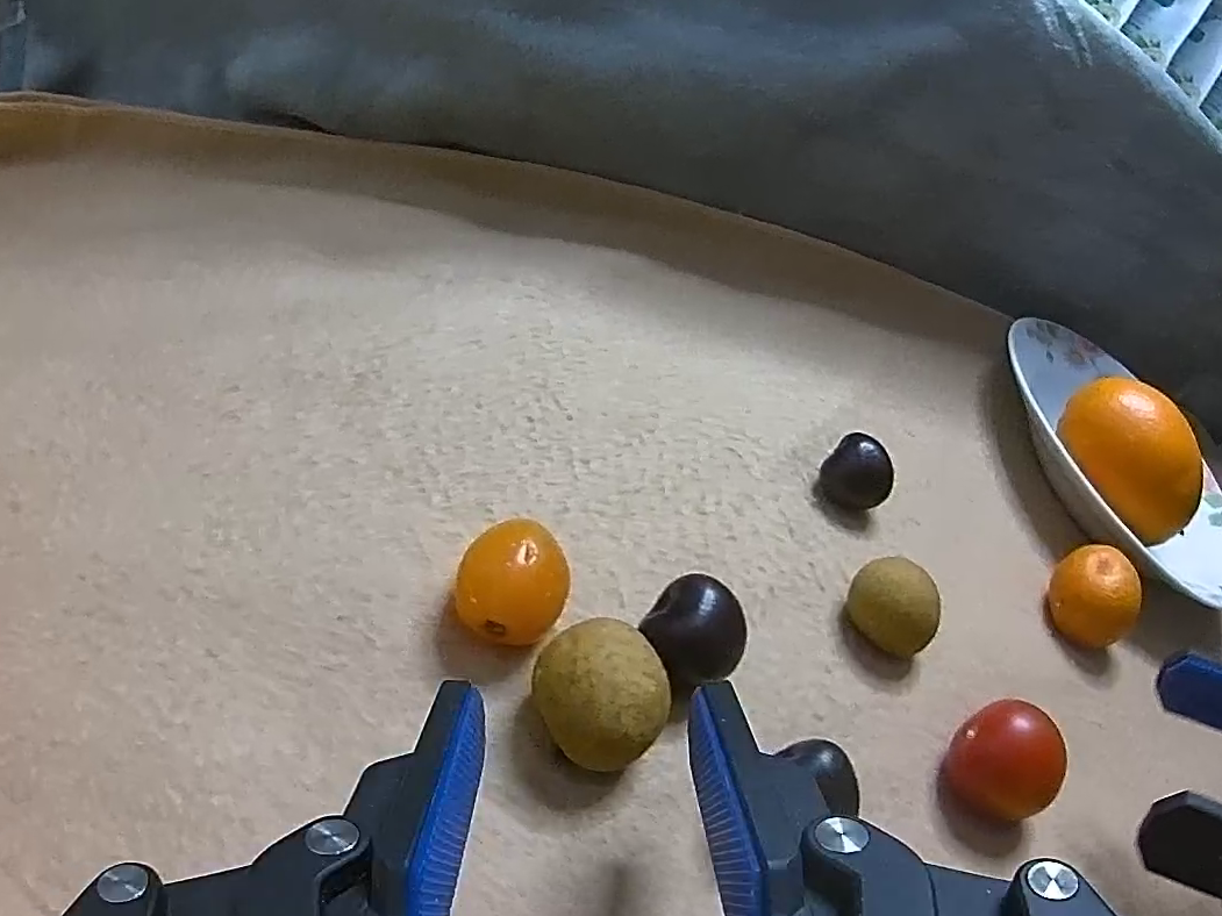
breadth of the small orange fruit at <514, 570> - 1 in
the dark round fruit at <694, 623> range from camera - 6 in
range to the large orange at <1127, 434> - 9 in
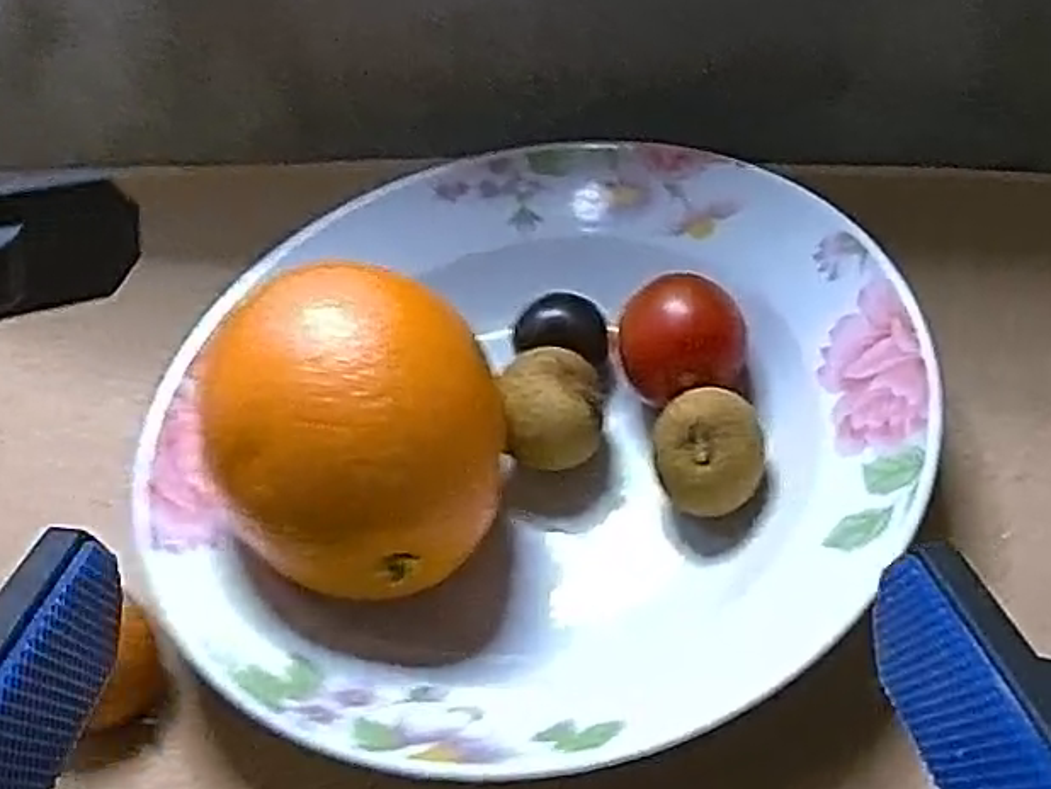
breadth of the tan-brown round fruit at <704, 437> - 1 in
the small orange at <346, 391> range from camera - 8 in
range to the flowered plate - 8 in
